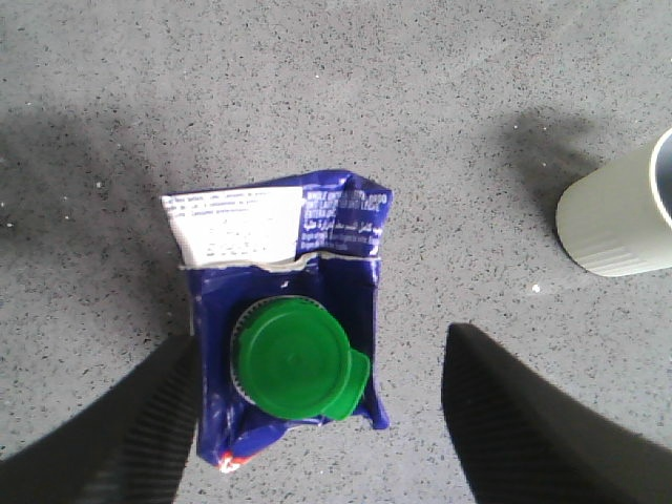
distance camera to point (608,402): 354 millimetres
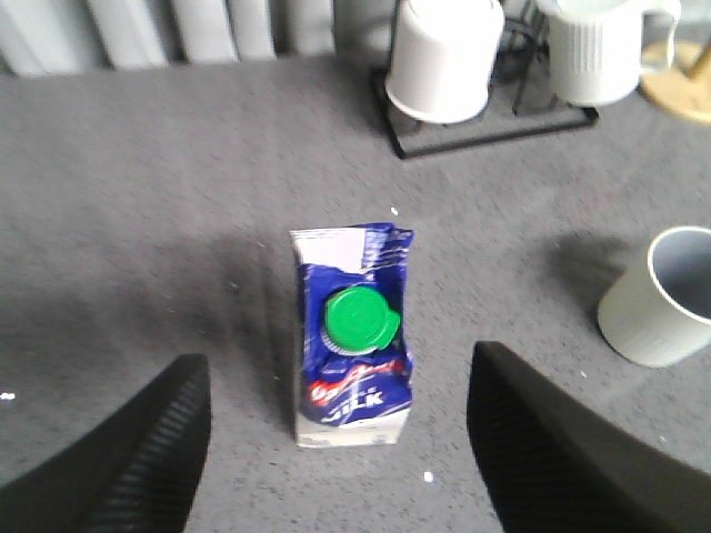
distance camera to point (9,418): 426 millimetres
